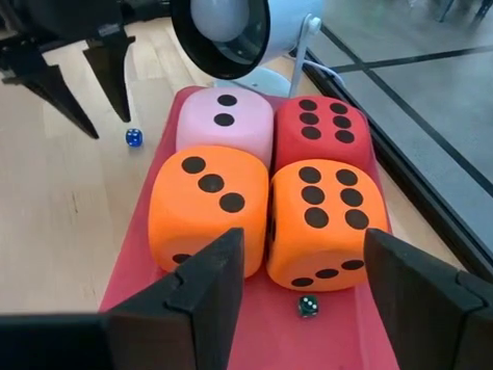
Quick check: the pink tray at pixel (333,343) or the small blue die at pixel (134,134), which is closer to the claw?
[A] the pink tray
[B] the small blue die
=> A
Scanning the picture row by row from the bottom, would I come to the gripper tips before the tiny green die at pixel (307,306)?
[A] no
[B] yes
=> A
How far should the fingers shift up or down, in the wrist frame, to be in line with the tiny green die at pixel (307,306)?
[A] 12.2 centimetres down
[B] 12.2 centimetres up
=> A
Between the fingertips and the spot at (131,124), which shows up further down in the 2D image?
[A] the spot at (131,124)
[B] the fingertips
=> B
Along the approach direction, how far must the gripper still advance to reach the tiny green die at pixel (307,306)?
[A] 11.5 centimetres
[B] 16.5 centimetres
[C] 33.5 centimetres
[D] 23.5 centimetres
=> A
